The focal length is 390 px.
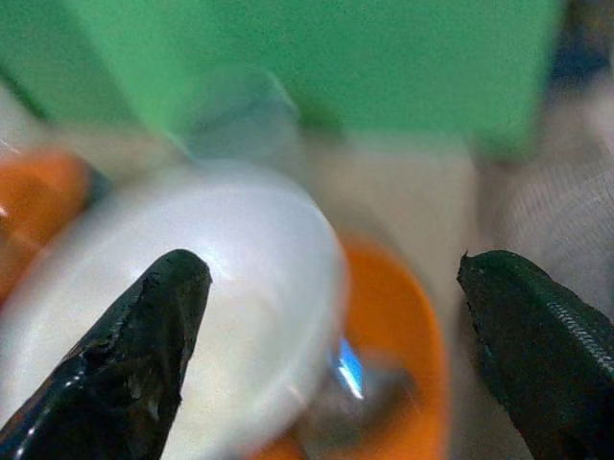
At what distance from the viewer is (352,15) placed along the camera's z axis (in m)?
0.263

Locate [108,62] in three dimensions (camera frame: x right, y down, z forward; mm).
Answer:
(-196, -158, 381)

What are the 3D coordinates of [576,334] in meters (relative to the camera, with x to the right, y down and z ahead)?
(0.044, 0.018, 0.065)

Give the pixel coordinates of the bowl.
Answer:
[254, 326]

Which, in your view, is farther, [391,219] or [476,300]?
[391,219]

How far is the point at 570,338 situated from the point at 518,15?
23.1 centimetres

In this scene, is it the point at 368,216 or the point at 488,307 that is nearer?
the point at 488,307

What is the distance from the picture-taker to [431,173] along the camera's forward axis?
0.326 meters

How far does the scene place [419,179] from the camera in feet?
1.065

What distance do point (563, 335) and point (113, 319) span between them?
77 millimetres

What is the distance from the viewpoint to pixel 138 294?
0.234 ft

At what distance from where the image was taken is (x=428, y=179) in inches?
12.75

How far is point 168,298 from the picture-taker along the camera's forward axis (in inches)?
2.97

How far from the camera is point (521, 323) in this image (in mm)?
75

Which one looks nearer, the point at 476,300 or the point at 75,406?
the point at 75,406

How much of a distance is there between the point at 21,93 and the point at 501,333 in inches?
23.39

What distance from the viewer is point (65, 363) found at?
61mm

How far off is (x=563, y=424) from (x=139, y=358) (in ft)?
0.239
